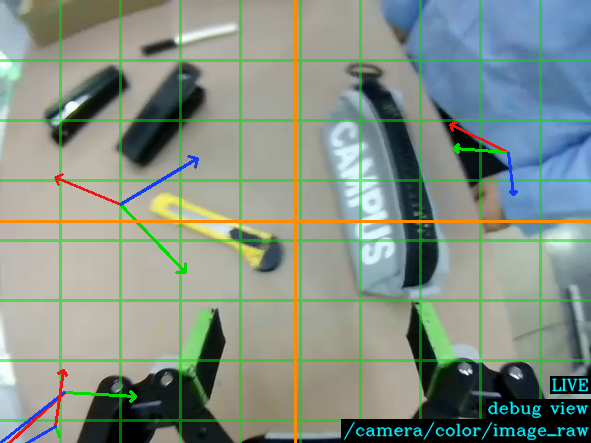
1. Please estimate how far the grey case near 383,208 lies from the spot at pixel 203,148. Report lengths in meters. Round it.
Approx. 0.21 m
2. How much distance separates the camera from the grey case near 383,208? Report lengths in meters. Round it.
Approx. 0.30 m
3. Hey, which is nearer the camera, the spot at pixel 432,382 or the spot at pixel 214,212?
The spot at pixel 432,382
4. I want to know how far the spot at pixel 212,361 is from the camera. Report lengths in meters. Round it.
Approx. 0.12 m
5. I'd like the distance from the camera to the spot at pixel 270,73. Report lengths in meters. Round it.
Approx. 0.40 m
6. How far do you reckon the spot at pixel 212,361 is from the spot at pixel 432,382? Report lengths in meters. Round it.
Approx. 0.08 m
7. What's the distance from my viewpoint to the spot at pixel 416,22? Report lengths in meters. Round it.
Approx. 0.45 m
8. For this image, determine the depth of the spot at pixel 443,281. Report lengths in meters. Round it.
Approx. 0.35 m
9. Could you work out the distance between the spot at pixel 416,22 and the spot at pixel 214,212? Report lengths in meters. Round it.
Approx. 0.44 m
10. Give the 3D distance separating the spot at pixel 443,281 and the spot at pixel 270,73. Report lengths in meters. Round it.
Approx. 0.33 m
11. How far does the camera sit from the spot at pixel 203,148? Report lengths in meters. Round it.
Approx. 0.36 m
